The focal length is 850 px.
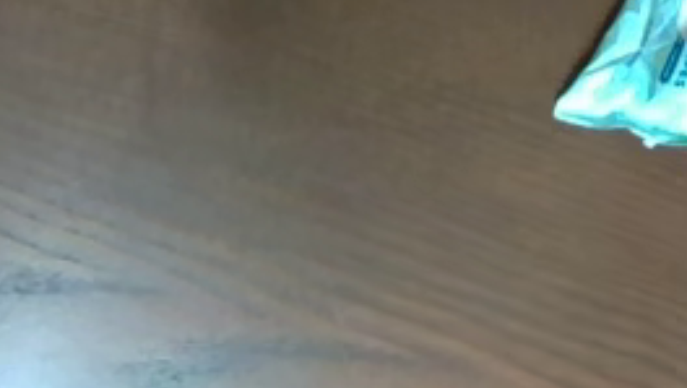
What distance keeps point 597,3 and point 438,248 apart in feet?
0.391

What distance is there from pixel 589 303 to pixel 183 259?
0.546 ft

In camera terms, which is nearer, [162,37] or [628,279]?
[162,37]

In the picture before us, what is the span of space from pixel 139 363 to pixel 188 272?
0.039 m

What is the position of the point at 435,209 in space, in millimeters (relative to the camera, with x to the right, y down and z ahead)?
(37, 6, 337)

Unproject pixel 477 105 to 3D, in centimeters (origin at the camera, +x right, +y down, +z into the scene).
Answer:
(5.3, -3.6, 33.7)

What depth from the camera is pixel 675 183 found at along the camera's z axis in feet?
1.163

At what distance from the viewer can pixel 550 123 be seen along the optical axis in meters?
0.343

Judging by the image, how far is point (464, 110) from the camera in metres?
0.336

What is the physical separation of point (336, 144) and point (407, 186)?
3.3 cm

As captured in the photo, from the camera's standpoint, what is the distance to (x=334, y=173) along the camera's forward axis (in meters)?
0.329

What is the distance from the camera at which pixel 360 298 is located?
1.100 ft

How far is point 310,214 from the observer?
1.079ft

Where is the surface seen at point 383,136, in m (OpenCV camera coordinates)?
(0.016, -0.023, 0.331)

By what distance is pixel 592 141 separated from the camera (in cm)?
34.7

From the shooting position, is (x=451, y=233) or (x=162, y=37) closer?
(x=162, y=37)

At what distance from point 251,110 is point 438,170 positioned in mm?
78

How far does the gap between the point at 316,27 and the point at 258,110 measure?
39 mm

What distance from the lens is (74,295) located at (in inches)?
12.45

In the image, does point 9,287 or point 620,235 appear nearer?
point 9,287

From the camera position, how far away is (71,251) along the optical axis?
31.5 centimetres
